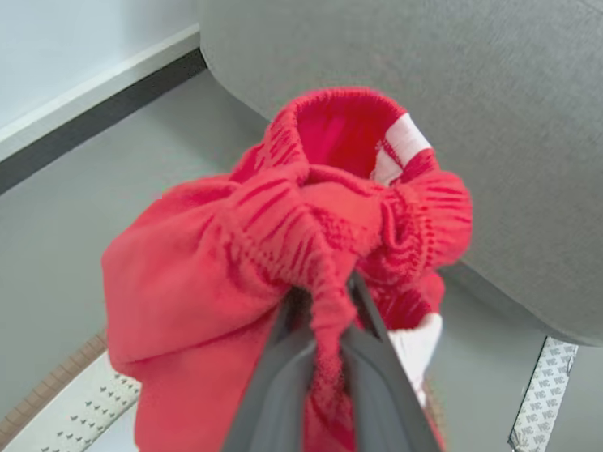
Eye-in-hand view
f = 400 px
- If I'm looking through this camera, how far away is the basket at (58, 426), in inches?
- 10.4 in.
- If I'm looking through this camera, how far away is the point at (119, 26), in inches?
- 18.9 in.
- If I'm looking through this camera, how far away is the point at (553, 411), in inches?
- 17.0 in.
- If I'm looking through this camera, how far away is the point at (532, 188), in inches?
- 11.5 in.
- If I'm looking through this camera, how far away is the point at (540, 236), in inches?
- 12.2 in.
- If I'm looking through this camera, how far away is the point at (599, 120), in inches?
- 9.8 in.
